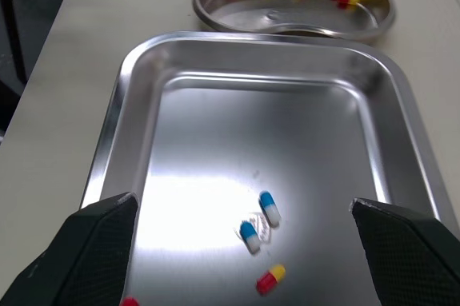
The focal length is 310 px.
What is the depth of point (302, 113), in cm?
24.6
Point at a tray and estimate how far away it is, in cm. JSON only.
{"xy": [313, 12], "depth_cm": 30.3}
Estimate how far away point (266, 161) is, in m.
0.224
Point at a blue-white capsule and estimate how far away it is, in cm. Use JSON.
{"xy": [266, 201], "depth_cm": 20.6}
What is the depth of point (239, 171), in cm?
21.9
